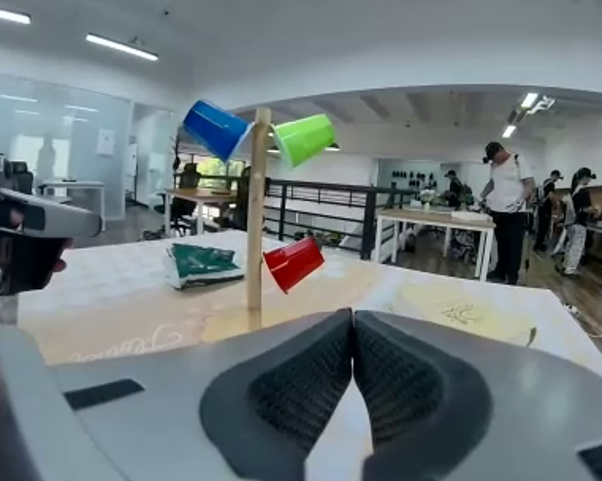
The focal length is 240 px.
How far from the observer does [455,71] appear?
1.82m

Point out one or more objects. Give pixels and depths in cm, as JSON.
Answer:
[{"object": "tree", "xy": [259, 211], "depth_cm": 33.7}]

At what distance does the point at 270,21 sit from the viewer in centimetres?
300.4

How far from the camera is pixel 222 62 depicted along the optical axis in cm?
389.2

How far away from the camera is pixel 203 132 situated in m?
0.28

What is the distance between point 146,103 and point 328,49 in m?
4.41

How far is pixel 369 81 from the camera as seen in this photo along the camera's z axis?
7.950ft

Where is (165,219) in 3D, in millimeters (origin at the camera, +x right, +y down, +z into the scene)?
(-2085, -266, 3580)

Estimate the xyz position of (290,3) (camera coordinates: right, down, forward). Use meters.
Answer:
(-0.340, -3.464, 2.569)

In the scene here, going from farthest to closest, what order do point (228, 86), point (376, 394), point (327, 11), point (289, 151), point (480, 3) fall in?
point (228, 86), point (327, 11), point (480, 3), point (289, 151), point (376, 394)

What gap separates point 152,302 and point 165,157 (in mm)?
6074

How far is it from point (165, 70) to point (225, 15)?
89.99 inches

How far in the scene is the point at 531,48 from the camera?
1237 millimetres

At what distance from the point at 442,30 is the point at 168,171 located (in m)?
6.00

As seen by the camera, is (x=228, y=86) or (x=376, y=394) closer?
(x=376, y=394)

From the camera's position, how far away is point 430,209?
2.58 metres

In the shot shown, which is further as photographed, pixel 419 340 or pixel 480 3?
pixel 480 3

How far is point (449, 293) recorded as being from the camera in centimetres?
41.5
